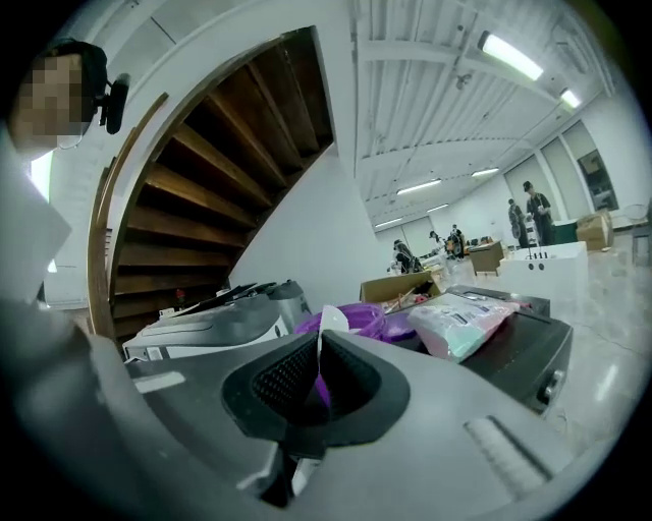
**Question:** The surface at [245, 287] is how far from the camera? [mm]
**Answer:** 565

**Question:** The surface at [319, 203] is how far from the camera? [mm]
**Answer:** 1663

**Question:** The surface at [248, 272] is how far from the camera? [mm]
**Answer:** 1678

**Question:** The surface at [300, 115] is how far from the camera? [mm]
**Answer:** 1037

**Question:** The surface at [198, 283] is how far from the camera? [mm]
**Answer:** 1340

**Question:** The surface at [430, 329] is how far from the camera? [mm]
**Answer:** 258

